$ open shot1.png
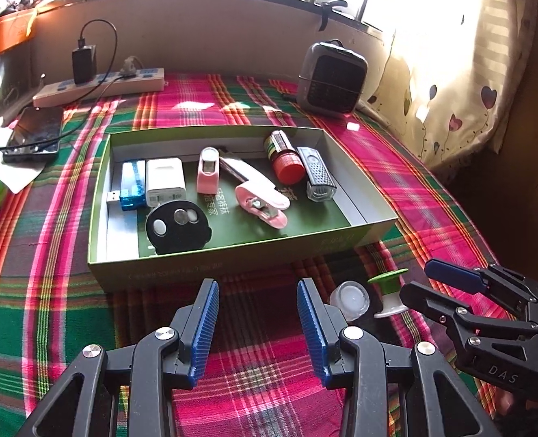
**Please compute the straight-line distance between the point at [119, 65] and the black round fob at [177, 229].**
approx 19.9 inches

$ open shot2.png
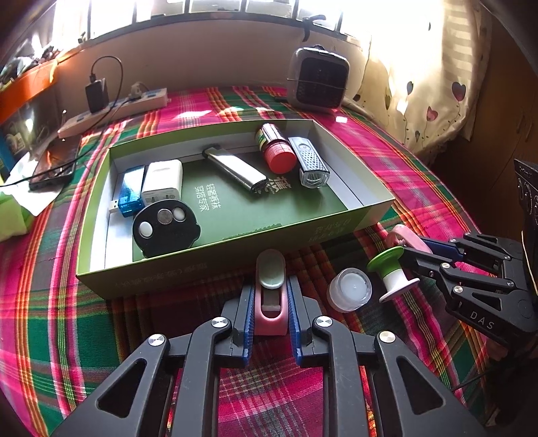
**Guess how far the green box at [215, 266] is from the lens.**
The green box at [215, 266] sits about 4.7 inches away.

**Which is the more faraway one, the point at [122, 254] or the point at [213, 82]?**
That would be the point at [213, 82].

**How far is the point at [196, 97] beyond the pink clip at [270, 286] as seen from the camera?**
Around 9.6 inches deeper.

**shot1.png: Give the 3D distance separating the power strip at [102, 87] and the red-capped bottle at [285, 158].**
The distance is about 13.4 inches.

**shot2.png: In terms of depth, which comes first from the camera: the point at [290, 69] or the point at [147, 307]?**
Looks like the point at [147, 307].

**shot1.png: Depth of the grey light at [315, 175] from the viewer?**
The depth is 9.2 inches.

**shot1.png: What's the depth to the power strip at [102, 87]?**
It's 12.1 inches away.

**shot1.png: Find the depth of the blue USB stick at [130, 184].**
Maybe 7.1 inches.

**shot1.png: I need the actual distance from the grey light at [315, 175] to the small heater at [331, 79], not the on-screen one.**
About 9.8 inches, straight-line.

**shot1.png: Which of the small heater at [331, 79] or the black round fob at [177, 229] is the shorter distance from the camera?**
The black round fob, I think.

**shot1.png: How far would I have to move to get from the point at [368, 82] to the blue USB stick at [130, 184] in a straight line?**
Somewhere around 25.8 inches.

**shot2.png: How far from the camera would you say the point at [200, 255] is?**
4.2 inches from the camera.

